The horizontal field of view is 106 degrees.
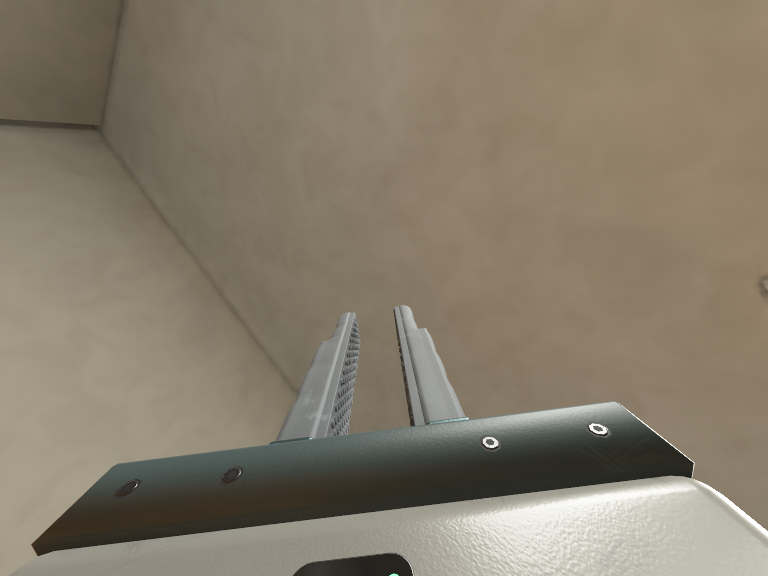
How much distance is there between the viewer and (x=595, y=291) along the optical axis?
185.1 centimetres

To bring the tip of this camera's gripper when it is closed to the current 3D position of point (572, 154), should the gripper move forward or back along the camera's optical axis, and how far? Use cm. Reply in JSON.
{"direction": "forward", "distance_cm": 143.9}

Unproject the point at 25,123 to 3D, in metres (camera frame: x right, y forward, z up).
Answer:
(-3.763, 3.070, 1.727)

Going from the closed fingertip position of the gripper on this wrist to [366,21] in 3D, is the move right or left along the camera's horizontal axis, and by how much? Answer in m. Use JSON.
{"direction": "left", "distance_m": 0.106}

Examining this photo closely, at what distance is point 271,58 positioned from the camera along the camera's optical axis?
2.221 m

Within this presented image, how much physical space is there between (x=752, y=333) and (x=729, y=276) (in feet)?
1.181

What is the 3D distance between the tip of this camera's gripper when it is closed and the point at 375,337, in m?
2.658

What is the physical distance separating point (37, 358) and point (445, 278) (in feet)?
11.044

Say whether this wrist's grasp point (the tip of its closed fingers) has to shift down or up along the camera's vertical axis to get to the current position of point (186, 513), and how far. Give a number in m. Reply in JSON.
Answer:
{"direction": "down", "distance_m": 0.019}

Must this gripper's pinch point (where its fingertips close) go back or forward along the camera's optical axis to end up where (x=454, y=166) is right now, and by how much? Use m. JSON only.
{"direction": "forward", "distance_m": 1.733}

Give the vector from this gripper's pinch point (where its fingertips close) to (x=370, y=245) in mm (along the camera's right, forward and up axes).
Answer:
(-108, 2252, 384)

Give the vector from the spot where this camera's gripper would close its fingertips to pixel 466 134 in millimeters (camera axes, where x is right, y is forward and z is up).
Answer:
(524, 1632, 991)

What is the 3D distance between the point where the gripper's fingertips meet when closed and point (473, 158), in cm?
195.9

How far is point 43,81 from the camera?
2773 mm

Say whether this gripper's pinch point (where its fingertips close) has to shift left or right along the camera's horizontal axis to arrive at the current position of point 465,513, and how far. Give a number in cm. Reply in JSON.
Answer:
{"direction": "right", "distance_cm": 1.9}

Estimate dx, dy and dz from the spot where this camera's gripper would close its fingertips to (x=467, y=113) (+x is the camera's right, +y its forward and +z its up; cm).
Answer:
(51.7, 158.7, 109.7)

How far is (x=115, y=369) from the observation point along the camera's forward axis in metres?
2.680

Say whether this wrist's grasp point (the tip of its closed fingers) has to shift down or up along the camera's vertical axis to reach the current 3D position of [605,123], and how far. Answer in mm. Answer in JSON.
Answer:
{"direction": "up", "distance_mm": 891}

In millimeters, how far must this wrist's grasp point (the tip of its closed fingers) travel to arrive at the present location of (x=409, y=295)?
2279

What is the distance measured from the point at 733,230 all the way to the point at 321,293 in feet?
9.235
